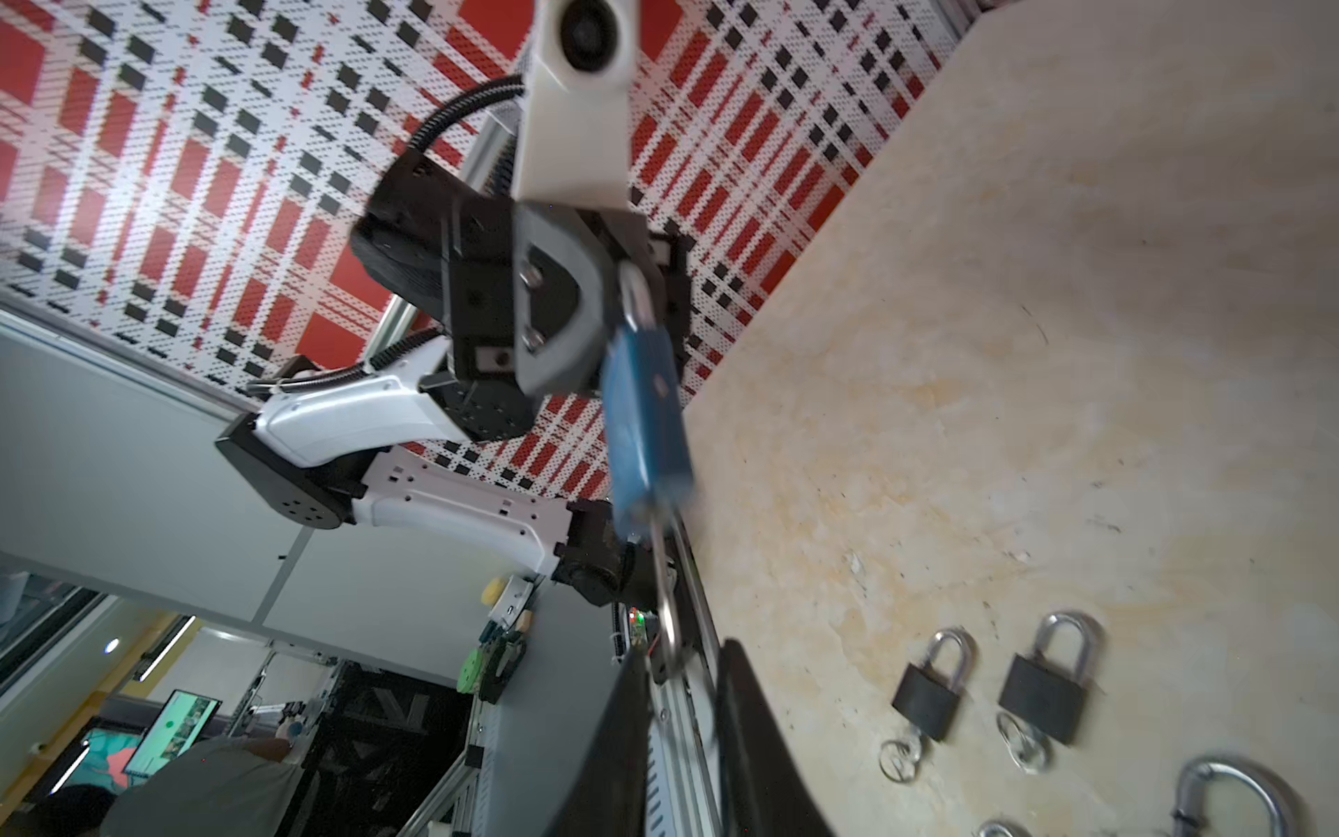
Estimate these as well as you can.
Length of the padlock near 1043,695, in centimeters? 6.1 cm
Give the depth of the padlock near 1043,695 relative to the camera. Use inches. 9.5 in
